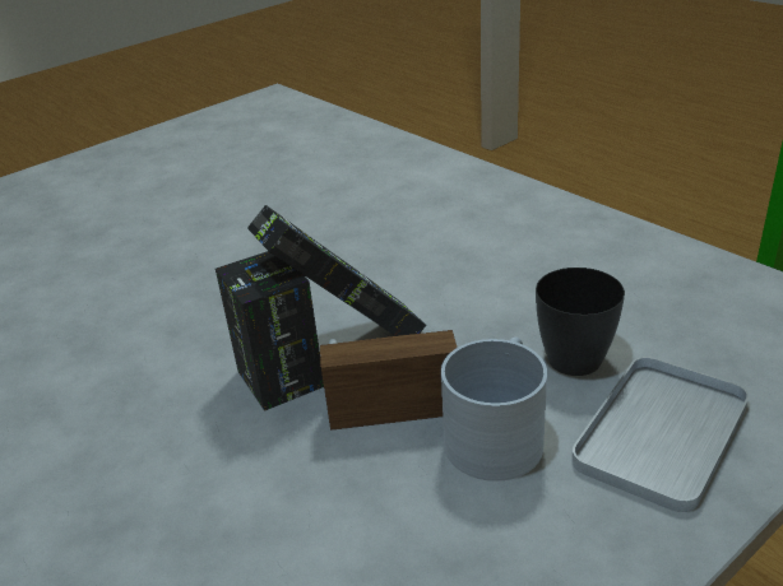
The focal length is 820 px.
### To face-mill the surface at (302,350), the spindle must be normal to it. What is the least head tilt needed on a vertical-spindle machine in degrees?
about 90°

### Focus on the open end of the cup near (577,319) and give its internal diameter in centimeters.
about 8.0 centimetres

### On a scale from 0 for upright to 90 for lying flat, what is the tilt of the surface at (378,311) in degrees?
about 0°

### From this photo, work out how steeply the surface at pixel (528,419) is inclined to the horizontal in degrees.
about 90°

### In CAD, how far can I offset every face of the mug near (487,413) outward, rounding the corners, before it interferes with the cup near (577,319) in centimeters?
about 3.5 centimetres

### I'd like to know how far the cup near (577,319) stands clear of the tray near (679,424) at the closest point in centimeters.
about 2.4 centimetres

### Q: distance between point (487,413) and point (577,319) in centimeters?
about 15.1 centimetres

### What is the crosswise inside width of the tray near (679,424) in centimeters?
about 10.4 centimetres

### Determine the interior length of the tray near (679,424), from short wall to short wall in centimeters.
about 16.2 centimetres

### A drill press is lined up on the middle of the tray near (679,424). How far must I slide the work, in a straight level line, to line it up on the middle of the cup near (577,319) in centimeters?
about 12.4 centimetres

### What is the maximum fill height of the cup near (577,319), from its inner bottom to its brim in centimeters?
about 8.1 centimetres

